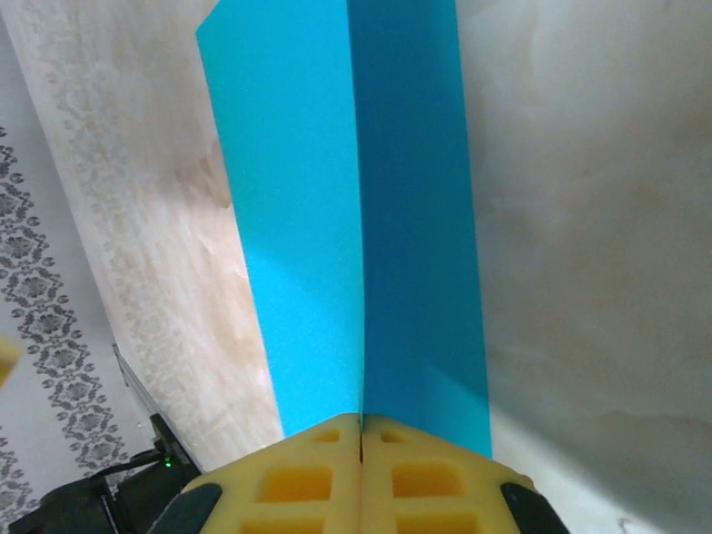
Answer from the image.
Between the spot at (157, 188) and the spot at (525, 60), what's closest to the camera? The spot at (525, 60).
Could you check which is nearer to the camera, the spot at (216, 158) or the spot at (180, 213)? The spot at (216, 158).
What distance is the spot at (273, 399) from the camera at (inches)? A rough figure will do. About 8 inches.
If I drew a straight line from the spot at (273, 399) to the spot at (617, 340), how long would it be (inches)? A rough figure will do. About 6 inches.
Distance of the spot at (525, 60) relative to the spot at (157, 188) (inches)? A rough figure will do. About 9 inches.
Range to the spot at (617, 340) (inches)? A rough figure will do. About 3 inches.
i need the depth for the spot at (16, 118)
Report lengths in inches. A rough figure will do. About 22 inches.
